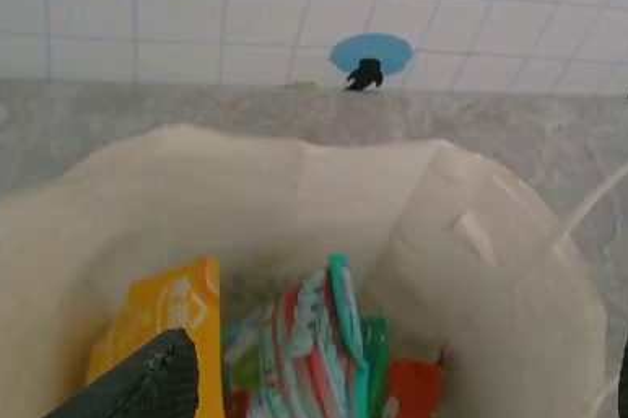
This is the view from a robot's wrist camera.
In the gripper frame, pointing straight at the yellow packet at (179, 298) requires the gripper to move down.
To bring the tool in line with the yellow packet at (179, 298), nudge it left.
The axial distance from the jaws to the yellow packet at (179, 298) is 10.7 centimeters.
